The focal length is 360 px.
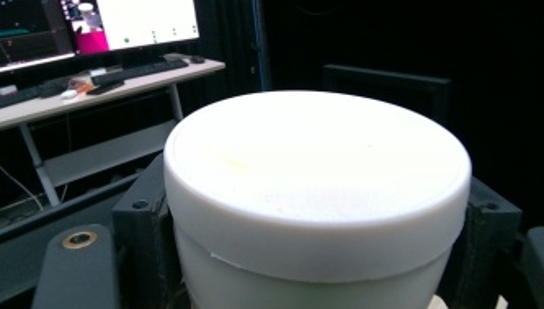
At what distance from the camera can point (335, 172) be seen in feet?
0.216

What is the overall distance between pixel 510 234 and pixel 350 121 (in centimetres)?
4.1

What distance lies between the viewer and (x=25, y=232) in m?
0.201

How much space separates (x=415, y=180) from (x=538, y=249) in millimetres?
25

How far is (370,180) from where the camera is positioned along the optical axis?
0.209 feet

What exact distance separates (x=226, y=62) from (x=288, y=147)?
2.310 meters

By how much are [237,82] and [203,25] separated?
0.442 meters

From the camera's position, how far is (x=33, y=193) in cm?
183.8

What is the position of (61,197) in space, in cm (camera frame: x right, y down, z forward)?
(-107.4, 21.6, 178.6)

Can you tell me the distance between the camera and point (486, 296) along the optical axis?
0.256ft

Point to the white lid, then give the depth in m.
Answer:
(319, 179), 0.064 m

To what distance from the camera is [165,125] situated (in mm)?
1959

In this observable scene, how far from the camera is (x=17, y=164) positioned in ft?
5.777

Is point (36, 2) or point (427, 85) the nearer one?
point (427, 85)

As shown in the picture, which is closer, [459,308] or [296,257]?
[296,257]

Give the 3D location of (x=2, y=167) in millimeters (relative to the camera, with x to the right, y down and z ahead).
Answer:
(-1330, 64, 1721)

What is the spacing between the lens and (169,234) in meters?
0.077
